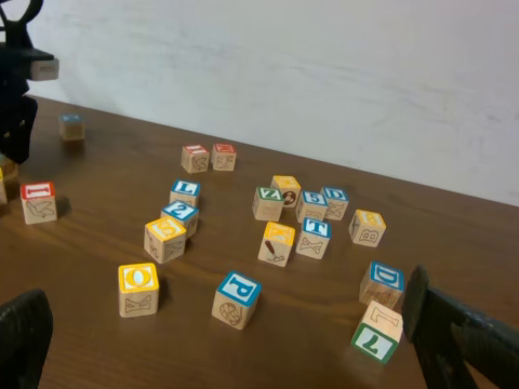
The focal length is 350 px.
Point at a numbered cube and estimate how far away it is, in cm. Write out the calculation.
Location: (239, 290)
Opposite edges: (224, 322), (246, 278)
Size in the image = √((246 - 224)² + (322 - 278)²) = 49 px
True size ≈ 4.0 cm
Depth = focal length · true size / size in the image = 350 · 4.0 / 49 = 28.6 cm
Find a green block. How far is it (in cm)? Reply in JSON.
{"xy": [371, 340], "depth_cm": 28.4}
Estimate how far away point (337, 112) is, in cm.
57.0
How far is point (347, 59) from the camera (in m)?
0.53
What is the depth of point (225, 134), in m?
0.63
